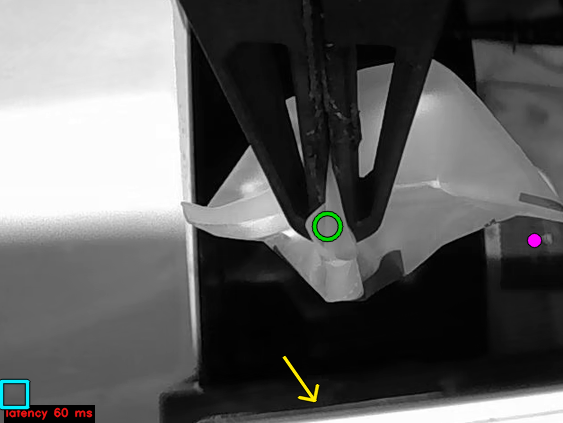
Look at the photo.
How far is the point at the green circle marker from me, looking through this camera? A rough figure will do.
123 mm
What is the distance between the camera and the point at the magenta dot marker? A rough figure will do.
189 mm
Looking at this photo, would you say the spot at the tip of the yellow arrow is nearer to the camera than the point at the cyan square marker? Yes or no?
yes
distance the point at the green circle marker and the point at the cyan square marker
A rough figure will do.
145 mm
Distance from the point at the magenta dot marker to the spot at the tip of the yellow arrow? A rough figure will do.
100 mm
